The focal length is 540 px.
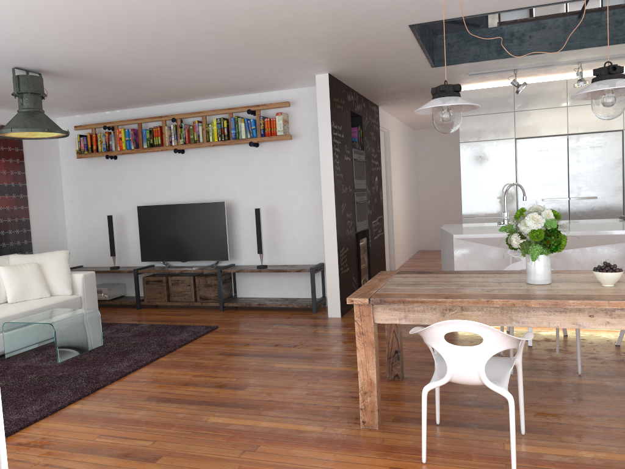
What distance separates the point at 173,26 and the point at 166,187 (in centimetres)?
331

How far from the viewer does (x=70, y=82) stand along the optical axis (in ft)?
17.2

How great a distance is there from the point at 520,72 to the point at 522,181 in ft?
4.10

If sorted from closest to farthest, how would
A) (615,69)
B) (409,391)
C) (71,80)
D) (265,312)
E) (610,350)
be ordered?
(615,69) → (409,391) → (610,350) → (71,80) → (265,312)

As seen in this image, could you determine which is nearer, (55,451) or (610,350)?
(55,451)

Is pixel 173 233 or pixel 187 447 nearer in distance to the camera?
pixel 187 447

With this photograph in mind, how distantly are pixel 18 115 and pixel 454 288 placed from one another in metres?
3.88

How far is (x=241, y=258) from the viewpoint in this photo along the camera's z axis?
6570 mm

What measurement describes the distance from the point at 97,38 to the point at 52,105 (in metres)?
2.91

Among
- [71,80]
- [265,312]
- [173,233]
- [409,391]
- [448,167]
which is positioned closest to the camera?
[409,391]

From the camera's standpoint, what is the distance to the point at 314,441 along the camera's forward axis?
9.39ft

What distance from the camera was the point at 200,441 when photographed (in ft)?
9.63

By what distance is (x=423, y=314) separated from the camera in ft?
9.30

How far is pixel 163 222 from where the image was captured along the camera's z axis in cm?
665

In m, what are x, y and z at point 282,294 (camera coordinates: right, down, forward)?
(-0.36, 0.71, 6.44)

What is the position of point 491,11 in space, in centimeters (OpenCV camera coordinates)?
(125, -156, 379)

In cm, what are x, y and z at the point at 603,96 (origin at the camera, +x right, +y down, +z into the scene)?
(151, -71, 280)

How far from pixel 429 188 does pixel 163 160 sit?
619 centimetres

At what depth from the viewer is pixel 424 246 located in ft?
37.3

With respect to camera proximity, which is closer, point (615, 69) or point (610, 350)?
point (615, 69)

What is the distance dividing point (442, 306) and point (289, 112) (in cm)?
395

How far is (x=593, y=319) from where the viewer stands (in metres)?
2.58

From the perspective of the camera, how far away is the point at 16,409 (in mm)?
3496
